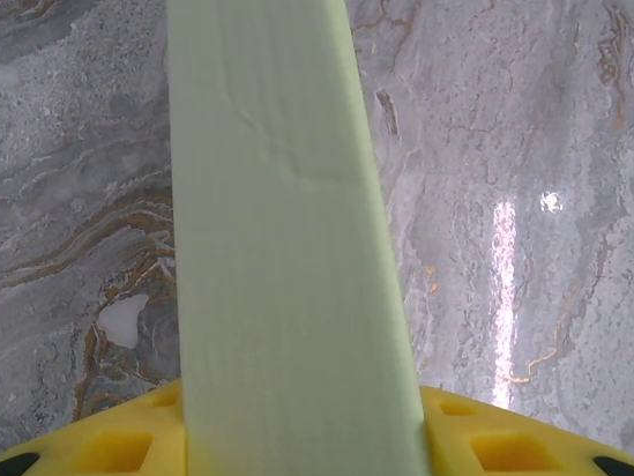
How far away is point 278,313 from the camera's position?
2.80 inches

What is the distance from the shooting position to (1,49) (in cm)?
20.7

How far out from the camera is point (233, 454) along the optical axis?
0.216 ft

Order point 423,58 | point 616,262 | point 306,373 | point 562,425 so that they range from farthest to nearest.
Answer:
1. point 423,58
2. point 616,262
3. point 562,425
4. point 306,373

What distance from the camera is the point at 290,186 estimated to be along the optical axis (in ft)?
0.26

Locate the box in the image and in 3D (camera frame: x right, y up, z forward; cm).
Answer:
(281, 253), at (-0.6, -0.3, 7.4)

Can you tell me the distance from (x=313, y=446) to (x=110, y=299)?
0.14 metres

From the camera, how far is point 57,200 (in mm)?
189

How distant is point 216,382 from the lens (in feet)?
0.23

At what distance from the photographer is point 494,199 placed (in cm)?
20.7

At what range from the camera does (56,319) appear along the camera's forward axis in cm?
17.5

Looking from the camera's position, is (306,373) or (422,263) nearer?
(306,373)

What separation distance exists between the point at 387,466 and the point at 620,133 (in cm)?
22.7

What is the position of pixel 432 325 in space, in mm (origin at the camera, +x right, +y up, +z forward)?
(48, -36, 188)

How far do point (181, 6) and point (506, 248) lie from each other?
0.16 meters

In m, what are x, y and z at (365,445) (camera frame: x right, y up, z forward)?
(0.007, -0.030, 0.065)

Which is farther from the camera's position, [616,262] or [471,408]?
[616,262]
